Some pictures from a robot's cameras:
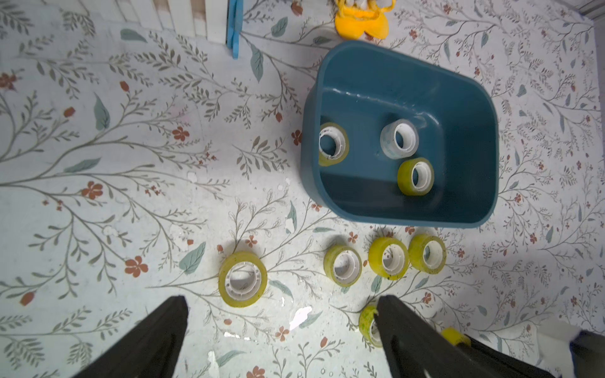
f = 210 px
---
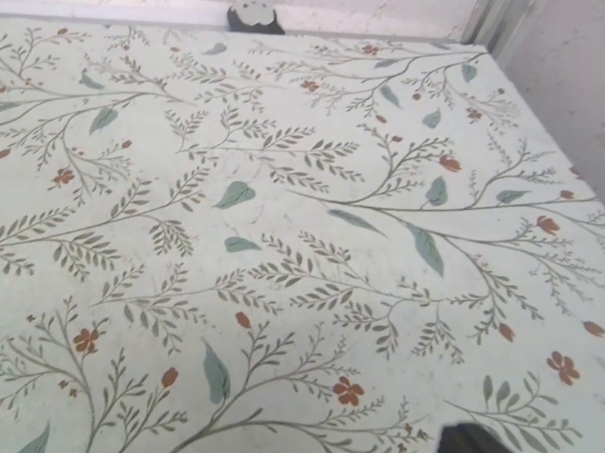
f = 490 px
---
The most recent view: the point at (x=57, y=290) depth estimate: 26.2 cm
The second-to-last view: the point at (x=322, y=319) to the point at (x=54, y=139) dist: 32.5 cm
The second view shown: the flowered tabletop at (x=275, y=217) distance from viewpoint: 33.4 cm
